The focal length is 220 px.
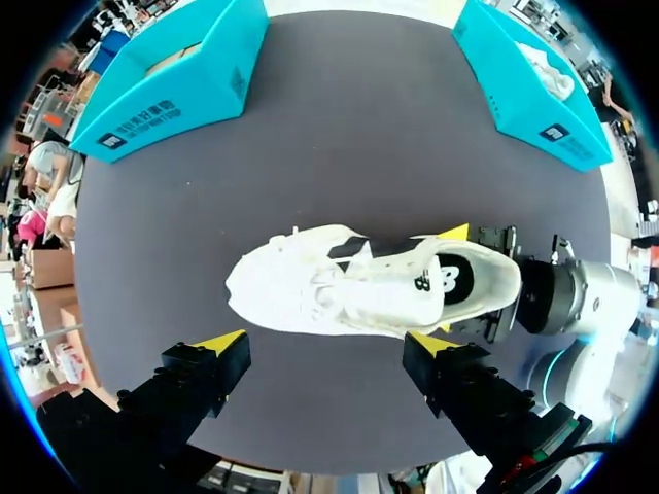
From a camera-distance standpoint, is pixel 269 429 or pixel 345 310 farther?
pixel 269 429

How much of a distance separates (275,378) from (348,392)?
4.05 inches

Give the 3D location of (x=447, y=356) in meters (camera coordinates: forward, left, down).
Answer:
(0.069, -0.047, 0.041)

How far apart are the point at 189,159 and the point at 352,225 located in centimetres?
26.2

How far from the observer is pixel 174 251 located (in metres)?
0.263

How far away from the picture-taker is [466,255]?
0.190 m

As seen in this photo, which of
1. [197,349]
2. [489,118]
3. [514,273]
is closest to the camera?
[197,349]

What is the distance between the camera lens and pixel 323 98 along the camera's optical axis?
25.1 centimetres

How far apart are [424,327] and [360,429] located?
23.3 cm

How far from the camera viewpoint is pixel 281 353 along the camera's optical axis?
0.258 meters

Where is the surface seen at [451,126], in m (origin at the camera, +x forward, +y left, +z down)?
(0.243, -0.182, -0.185)

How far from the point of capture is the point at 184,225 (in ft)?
0.858

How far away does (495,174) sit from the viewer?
9.49 inches

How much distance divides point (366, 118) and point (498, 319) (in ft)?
0.969

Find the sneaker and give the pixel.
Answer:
(360, 282)

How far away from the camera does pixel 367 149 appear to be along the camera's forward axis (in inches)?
9.83

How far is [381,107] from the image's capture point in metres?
0.248

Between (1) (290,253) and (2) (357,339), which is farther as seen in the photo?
(2) (357,339)
